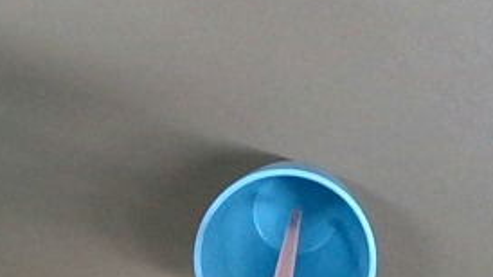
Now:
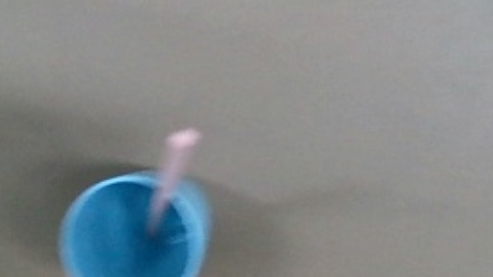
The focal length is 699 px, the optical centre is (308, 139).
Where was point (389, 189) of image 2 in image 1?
out of view
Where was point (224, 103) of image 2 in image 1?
[384, 88]
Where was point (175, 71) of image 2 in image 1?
[328, 43]
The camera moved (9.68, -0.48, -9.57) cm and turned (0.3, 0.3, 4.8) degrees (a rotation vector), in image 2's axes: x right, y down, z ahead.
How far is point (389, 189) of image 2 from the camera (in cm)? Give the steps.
Same point in image 1: out of view, so can't triangulate
Depth by eye ≈ 49.1 cm
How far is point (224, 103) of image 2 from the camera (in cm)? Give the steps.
Same point in image 1: (384, 88)
Lens distortion: small
With the camera's turn undone = (384, 88) rotated by (-0.3, -0.3, -4.8) degrees = (376, 86)
Shift in x = 376 - 224 = 152 px
Pixels from centre = 376 - 308 = 68 px
Depth = (focal length * move right - pixels from centre * move ahead) / shift = (699 * 9.68 - 68 * (-9.57)) / 152 = (6766.32 - (-650.76)) / 152 = 7417.08 / 152 = 48.8 cm
